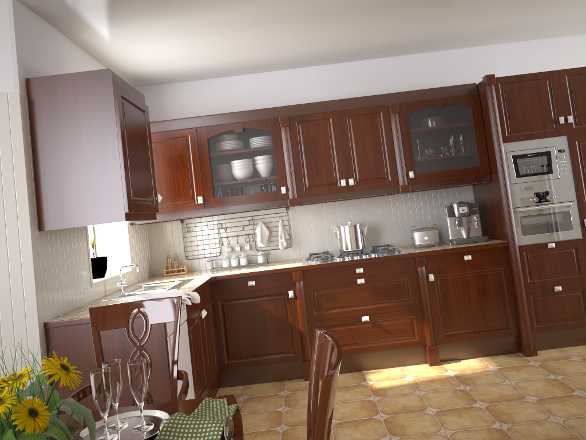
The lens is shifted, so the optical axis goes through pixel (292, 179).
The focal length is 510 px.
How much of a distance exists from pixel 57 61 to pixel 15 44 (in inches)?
17.7

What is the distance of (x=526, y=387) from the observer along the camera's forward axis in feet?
9.94

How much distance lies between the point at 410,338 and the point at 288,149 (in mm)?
1657

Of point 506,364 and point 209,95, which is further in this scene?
point 209,95

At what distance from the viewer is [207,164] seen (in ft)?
12.8

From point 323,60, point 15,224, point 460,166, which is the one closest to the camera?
point 15,224

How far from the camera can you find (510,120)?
3.76m

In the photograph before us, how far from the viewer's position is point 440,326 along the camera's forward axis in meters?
3.67

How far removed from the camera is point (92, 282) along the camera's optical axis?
315 cm

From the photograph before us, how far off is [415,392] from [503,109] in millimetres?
2109

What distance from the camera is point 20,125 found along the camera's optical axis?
8.12 ft

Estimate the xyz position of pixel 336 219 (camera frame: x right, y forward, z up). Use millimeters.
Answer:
(373, 4306, -342)

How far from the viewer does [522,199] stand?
3.73m

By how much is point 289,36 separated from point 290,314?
1998 millimetres

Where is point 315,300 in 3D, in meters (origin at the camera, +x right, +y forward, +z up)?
(0.16, 3.70, -0.88)

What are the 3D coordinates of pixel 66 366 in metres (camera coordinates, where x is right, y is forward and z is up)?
(-0.42, 0.94, -0.35)

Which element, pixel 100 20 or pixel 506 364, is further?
pixel 506 364

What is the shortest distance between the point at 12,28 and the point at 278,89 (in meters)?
2.27

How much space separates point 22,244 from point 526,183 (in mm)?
3313

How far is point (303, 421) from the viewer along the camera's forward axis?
2.91m

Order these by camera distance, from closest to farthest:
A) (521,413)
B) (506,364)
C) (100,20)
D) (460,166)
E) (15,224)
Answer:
(15,224), (521,413), (100,20), (506,364), (460,166)

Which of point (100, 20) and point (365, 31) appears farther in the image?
point (365, 31)

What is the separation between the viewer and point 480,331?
3670 mm
